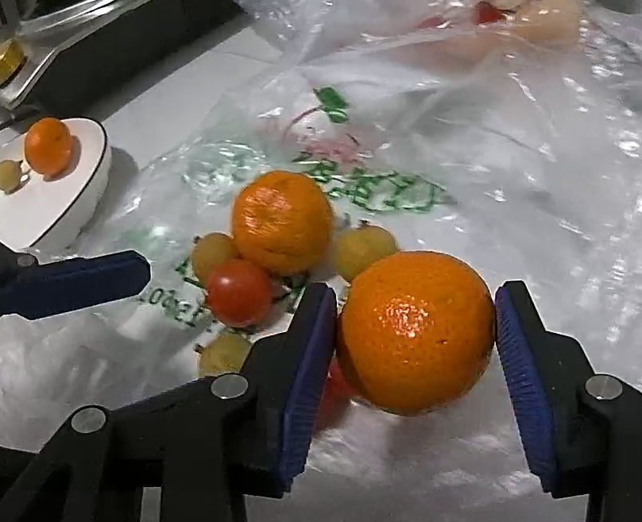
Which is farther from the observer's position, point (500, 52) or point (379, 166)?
point (379, 166)

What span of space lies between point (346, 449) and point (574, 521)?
78 mm

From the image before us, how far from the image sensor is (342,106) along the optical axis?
0.236 m

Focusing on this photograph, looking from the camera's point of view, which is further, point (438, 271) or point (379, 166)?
point (379, 166)

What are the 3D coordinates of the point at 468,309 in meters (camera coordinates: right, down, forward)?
(0.034, 0.012, 0.110)

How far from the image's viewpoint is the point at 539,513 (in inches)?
4.96

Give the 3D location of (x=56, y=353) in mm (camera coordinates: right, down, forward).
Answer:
(-132, 51, 215)

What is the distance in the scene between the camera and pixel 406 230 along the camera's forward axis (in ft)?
0.730

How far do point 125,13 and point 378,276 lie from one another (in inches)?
14.68

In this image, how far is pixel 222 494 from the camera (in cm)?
6.3

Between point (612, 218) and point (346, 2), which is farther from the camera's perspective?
point (346, 2)

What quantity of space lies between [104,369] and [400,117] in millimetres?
182

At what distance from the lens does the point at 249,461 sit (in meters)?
0.074

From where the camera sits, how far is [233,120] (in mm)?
282

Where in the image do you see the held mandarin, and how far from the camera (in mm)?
(415,331), 108 mm

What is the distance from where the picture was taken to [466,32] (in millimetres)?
175

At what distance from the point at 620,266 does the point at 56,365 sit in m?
0.236

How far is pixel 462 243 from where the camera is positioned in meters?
0.207
